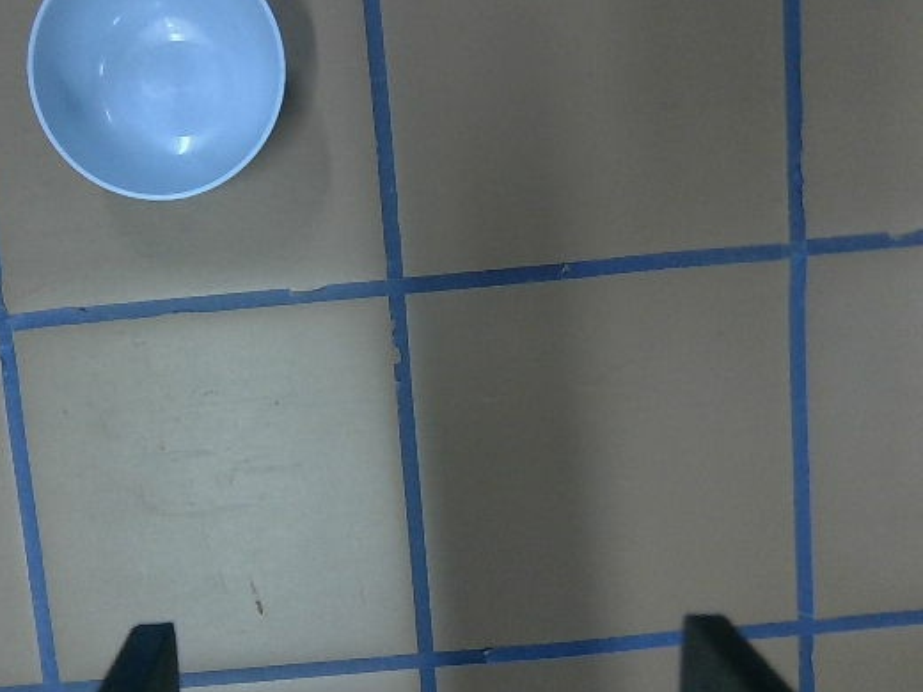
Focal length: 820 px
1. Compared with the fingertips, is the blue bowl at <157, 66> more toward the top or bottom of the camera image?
The blue bowl at <157, 66> is nearer the top of the camera image than the fingertips.
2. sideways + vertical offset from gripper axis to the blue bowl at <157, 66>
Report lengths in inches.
Move 5.2 in left and 7.1 in up.
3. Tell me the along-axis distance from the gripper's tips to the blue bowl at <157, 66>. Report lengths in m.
About 0.333 m.
